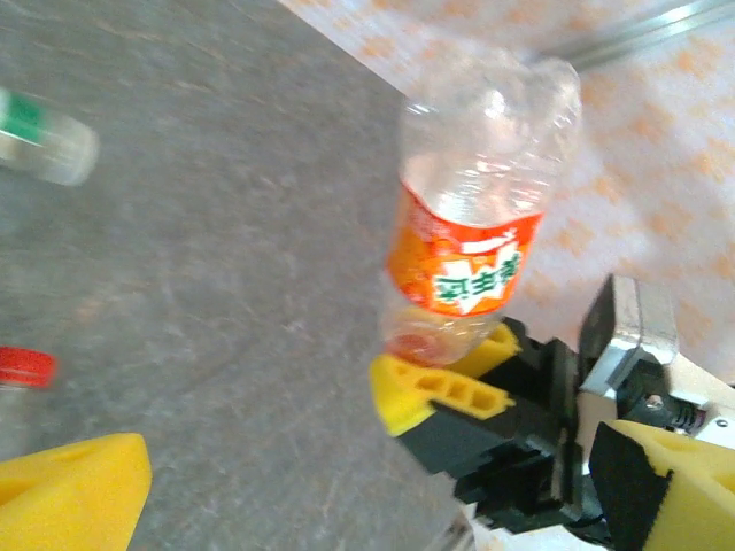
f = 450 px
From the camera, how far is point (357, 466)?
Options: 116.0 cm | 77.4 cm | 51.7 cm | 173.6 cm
51.7 cm

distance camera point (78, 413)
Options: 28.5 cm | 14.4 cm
28.5 cm

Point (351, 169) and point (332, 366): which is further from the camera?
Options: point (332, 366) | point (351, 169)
point (351, 169)

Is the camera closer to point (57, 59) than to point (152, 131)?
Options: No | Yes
Yes

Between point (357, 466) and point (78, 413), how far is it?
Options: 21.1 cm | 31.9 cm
31.9 cm

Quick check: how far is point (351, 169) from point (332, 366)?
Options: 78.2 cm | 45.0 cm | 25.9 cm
25.9 cm

